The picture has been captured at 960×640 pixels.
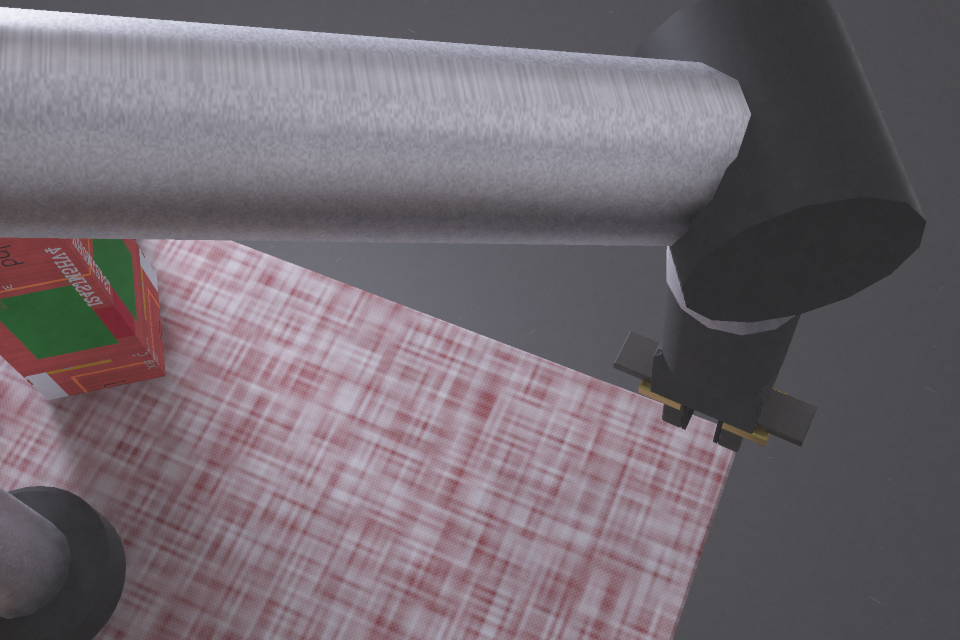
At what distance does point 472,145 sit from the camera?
259mm

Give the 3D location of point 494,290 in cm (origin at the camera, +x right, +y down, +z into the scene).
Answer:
(2.0, -4.1, 146.7)

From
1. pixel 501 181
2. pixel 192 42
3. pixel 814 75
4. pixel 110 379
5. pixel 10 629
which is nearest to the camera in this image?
pixel 192 42

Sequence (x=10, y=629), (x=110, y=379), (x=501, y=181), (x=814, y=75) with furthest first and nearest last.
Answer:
(x=110, y=379) > (x=10, y=629) > (x=814, y=75) > (x=501, y=181)

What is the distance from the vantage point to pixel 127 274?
1.964ft

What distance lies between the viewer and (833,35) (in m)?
0.302

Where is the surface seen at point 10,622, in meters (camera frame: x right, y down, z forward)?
(-0.244, 0.157, 0.543)

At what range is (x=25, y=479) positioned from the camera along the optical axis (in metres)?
0.614

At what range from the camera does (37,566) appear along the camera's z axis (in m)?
0.519

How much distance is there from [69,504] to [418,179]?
40.0 centimetres

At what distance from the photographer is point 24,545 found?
504 millimetres

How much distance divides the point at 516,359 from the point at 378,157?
39.7cm

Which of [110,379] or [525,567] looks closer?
[525,567]

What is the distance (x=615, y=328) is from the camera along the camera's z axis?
1437 millimetres

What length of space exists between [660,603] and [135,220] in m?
0.416

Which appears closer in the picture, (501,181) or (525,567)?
(501,181)

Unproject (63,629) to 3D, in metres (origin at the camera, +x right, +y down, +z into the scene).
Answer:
(-0.216, 0.161, 0.542)

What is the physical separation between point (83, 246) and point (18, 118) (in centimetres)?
31.4

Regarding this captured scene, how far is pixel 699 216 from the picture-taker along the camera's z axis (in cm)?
28.9

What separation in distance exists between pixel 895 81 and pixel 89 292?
1.411m

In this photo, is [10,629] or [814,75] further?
[10,629]

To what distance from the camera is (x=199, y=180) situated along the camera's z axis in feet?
0.791

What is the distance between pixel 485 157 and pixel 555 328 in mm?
1184
